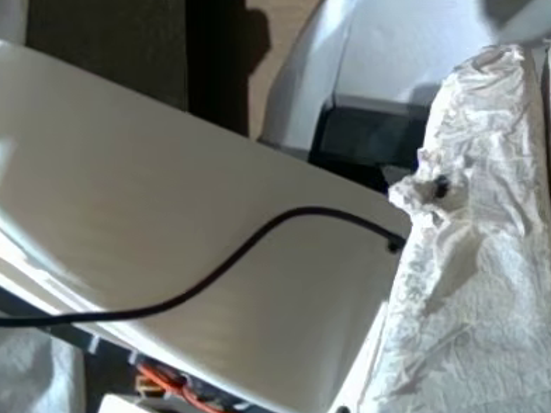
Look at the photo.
The camera depth at point (260,273) is 0.440 meters.
Depth comparison of point (376,48) and point (128,177): the farther is point (376,48).
Point (107,65) is farther from the camera than point (108,139) by 0.676 meters.
Between point (249,40) and point (373,90), the more distant from the lens is point (249,40).
The actual distance between point (108,139) and point (249,40) is close to 0.844 meters.
The distance from point (376,48) to point (373,90) is 0.035 meters.
Measured in 3D, the distance from point (260,273) to point (107,65) is 0.676 meters.
